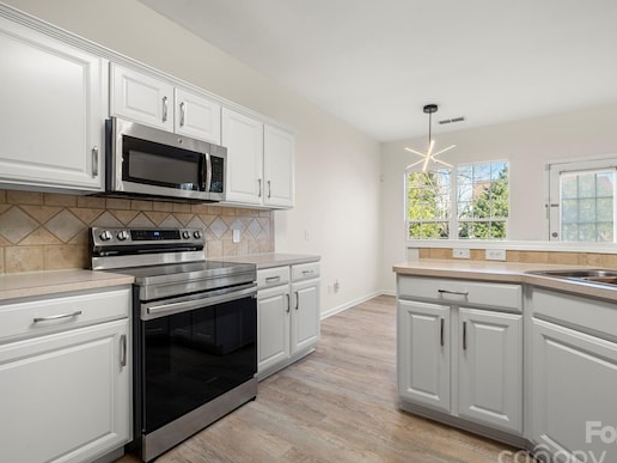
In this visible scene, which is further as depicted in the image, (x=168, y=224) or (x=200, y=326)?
(x=168, y=224)

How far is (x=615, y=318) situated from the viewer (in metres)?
1.17

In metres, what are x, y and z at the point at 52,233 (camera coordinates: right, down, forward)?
(-1.39, 0.01, 1.88)

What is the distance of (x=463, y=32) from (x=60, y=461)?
3.61 m

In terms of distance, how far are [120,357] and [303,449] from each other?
1.02 metres

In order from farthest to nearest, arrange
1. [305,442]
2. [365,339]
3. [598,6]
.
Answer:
[365,339] → [598,6] → [305,442]

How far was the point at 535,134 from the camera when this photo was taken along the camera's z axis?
4.48 meters

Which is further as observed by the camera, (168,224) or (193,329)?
(168,224)

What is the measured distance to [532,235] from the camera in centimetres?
446

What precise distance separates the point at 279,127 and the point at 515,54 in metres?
2.22

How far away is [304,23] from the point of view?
2.55 meters

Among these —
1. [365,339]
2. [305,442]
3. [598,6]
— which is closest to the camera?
[305,442]

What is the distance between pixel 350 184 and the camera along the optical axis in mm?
4916

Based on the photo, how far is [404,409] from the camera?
2.02m

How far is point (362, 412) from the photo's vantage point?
80.2 inches

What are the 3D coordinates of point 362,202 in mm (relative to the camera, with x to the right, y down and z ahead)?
(883, -459, 5271)

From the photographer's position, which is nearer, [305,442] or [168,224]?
[305,442]

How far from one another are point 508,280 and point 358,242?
11.5 feet

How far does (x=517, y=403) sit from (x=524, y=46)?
2.83m

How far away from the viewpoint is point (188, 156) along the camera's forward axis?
2165 millimetres

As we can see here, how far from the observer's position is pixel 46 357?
1391 mm

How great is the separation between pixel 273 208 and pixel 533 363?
2.19m

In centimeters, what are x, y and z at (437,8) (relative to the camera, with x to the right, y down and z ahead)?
(92, -159, 234)
